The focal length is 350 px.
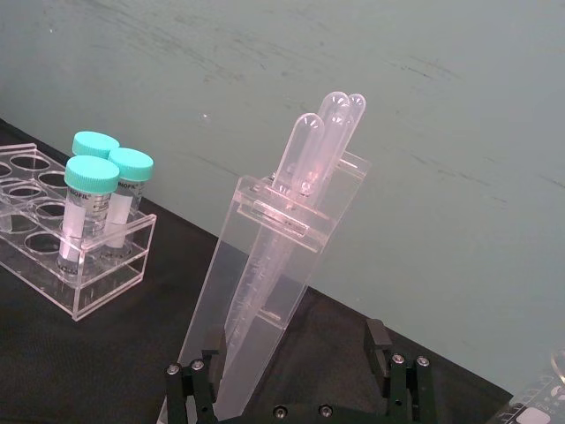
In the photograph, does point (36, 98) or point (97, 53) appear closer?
point (97, 53)

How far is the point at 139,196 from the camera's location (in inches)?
11.39

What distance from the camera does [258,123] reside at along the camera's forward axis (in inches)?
26.19

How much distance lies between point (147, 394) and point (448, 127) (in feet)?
1.785

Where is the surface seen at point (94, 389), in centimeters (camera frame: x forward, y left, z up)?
(23.7, 12.9, -12.1)

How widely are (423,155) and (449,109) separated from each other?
8.1 centimetres

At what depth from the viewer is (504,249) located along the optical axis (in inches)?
23.08

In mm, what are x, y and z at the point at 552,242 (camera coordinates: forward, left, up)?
(559, -440, -48)

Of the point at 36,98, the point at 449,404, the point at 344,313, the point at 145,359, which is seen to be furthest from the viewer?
the point at 36,98

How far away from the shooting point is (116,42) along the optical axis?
70.6 cm

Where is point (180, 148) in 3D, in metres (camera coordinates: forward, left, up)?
(0.742, 0.214, 0.137)

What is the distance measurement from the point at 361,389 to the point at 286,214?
0.820 feet

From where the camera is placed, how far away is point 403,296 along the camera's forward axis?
2.245ft

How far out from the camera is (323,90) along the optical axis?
60.2cm

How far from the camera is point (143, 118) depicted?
74.4cm

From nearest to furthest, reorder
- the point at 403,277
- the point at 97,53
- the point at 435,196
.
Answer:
the point at 435,196
the point at 403,277
the point at 97,53

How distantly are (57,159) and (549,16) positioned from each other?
71.2cm

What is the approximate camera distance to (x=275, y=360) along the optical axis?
0.314 meters

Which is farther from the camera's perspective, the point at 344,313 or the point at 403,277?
the point at 403,277

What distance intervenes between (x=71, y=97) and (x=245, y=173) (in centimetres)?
45.1

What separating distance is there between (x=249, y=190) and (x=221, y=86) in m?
0.576

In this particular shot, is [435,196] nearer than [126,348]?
No

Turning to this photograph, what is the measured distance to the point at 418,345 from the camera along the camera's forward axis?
403 millimetres
